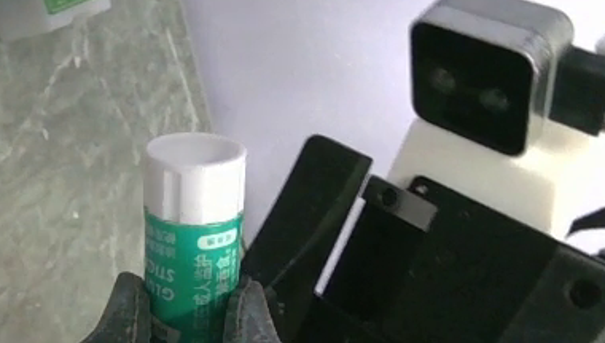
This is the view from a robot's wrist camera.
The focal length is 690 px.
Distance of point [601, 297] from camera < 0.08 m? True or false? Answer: false
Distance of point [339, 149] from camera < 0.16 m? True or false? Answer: false
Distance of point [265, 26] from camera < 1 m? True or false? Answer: true
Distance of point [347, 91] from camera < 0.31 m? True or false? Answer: false
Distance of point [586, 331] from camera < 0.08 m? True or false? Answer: false
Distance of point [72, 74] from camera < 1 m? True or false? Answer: true
